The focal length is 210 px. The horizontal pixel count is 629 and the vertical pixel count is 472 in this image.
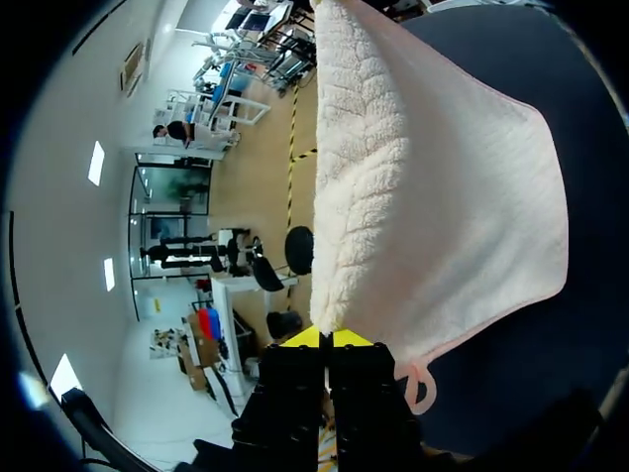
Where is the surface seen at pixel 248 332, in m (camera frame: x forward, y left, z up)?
(2.561, 0.921, -1.312)

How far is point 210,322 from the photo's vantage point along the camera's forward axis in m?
1.48

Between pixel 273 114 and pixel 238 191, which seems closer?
pixel 273 114

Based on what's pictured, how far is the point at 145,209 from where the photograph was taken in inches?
139.28

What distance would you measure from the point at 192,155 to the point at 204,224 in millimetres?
1744

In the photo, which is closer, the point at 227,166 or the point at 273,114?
the point at 273,114

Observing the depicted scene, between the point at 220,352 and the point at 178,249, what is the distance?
1403 millimetres

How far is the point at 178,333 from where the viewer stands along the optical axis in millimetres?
3242

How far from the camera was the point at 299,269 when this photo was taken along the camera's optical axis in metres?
1.27

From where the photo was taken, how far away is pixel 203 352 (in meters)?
2.11

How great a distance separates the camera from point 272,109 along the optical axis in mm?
2319

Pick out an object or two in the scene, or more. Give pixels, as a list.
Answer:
- towel (434,195)

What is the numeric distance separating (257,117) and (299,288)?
92.81 inches

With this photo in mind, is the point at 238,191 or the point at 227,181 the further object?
the point at 227,181

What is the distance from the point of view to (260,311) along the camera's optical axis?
2.46 metres

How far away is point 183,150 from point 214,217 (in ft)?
5.12

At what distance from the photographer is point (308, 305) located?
5.737ft

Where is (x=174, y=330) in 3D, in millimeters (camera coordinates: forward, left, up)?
(3315, 2918, -1914)
